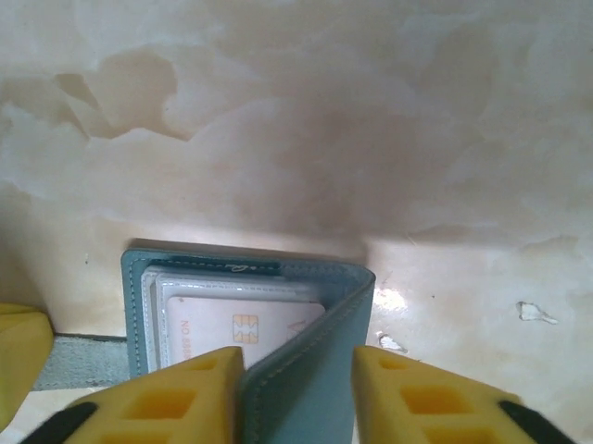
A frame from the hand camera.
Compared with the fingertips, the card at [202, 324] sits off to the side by 0.035 m left.
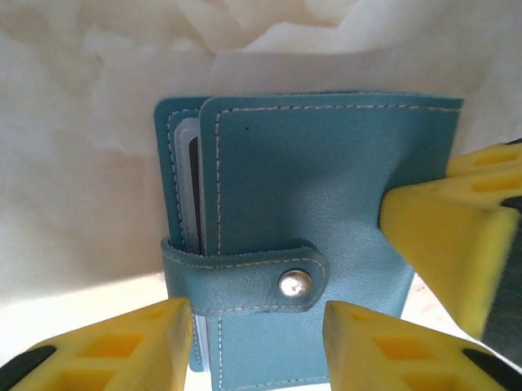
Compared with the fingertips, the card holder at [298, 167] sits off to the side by 0.010 m right.
